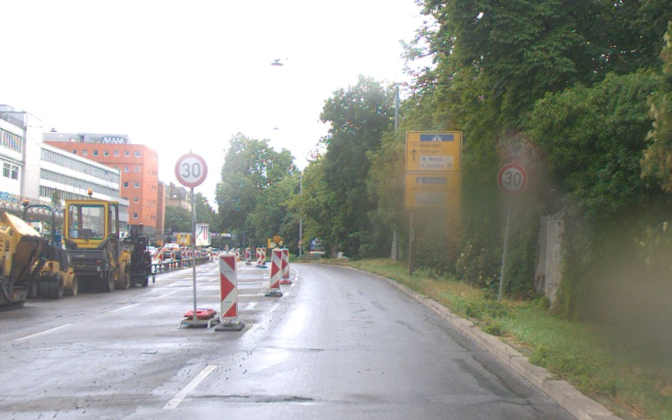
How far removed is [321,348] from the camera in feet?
43.7

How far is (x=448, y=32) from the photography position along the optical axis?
2894cm

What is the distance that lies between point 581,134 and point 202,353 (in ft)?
28.2

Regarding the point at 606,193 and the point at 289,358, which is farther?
the point at 606,193

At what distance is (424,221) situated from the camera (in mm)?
48582

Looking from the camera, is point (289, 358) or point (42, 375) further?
point (289, 358)

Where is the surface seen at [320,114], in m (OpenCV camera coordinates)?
(-1.15, -6.84, 71.02)

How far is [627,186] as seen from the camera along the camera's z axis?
16356mm

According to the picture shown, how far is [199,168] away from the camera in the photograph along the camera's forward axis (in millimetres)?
16746

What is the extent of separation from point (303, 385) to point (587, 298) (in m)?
9.96

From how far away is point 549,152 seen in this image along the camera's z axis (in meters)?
18.2

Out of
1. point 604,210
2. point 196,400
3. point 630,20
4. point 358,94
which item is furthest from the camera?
point 358,94

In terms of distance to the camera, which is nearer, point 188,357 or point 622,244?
point 188,357

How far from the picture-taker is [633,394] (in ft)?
27.2

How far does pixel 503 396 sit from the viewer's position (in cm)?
919

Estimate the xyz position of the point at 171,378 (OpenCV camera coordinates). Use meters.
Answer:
(-1.80, 1.77, 10.41)

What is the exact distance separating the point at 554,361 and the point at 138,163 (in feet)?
29.1

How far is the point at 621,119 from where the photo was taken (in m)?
15.9

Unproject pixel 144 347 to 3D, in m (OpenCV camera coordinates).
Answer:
(-2.74, 1.89, 13.66)

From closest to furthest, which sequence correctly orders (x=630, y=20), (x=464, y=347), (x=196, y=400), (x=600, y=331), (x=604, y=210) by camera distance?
(x=196, y=400), (x=464, y=347), (x=600, y=331), (x=604, y=210), (x=630, y=20)

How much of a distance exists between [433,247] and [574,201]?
27.5 metres

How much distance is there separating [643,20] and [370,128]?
51.3m

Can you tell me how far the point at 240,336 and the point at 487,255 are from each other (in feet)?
61.5
